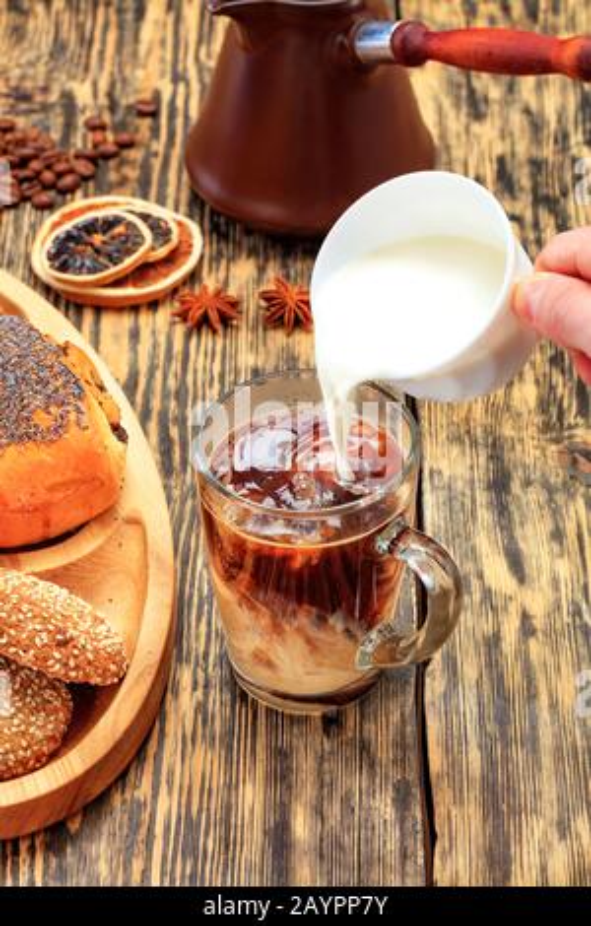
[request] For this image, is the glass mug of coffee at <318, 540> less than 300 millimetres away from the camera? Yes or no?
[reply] no
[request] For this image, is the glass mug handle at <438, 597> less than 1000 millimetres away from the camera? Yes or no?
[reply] yes
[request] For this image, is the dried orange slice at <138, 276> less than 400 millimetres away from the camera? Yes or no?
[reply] no
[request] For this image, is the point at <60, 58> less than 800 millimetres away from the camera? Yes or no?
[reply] no
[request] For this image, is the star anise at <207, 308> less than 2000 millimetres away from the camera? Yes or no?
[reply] yes
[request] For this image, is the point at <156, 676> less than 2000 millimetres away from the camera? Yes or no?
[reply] yes
